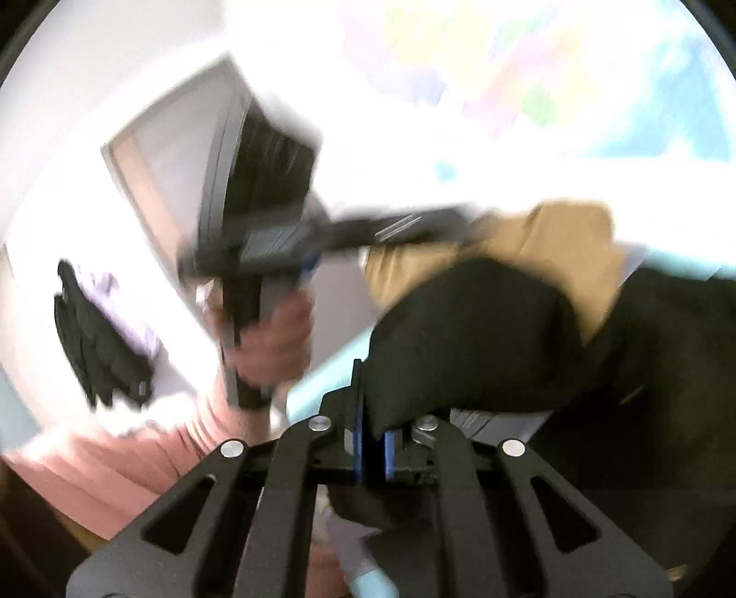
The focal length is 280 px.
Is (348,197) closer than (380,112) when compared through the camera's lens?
No

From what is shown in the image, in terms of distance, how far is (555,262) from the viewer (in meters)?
0.249

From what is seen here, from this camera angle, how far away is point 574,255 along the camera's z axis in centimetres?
23.7

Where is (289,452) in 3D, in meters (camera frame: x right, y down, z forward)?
(-0.021, 0.042, 0.066)

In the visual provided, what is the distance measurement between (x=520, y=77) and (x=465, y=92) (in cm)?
10.7

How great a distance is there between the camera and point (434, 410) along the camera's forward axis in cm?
8.4

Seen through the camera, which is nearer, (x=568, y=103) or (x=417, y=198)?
(x=568, y=103)

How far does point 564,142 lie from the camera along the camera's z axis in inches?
10.45

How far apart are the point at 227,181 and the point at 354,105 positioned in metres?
0.623

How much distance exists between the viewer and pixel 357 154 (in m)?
0.757

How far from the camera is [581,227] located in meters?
0.247

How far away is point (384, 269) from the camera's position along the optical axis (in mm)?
546

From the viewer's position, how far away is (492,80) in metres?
0.284

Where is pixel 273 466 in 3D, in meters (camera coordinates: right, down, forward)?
(-0.024, 0.043, 0.060)

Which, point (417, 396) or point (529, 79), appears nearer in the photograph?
point (417, 396)

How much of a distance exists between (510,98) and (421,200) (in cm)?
40.8

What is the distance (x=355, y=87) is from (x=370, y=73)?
8.4 centimetres

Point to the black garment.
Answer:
(469, 341)
